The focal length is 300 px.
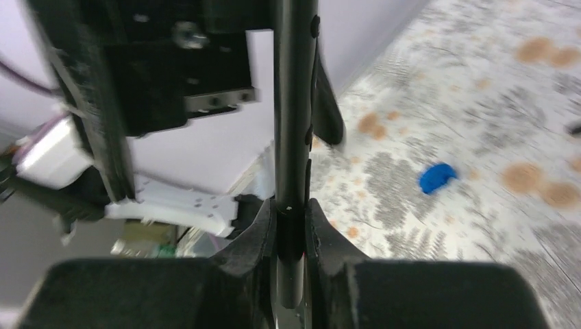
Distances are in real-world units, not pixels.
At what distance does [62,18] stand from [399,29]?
0.645 meters

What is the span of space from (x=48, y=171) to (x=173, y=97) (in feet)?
1.007

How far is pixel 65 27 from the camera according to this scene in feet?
0.387

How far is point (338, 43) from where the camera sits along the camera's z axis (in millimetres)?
687

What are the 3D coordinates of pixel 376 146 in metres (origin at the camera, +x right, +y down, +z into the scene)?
(0.151, -0.039, 0.537)

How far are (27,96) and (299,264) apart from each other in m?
0.790

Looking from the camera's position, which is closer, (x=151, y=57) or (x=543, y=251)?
(x=151, y=57)

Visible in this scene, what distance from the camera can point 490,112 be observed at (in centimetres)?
40.2

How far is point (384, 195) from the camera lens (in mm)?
483

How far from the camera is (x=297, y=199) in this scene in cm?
11.8

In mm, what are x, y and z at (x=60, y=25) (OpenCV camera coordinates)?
(-93, -57, 118)

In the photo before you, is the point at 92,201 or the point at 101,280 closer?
the point at 101,280

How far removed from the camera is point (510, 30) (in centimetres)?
42.5

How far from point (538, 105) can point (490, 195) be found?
12.5 centimetres

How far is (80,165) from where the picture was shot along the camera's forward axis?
0.368 m

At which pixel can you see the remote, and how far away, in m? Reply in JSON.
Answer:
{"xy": [292, 123], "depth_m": 0.104}

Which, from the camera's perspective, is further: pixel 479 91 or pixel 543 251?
pixel 479 91

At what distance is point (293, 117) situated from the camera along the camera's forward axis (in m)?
0.103
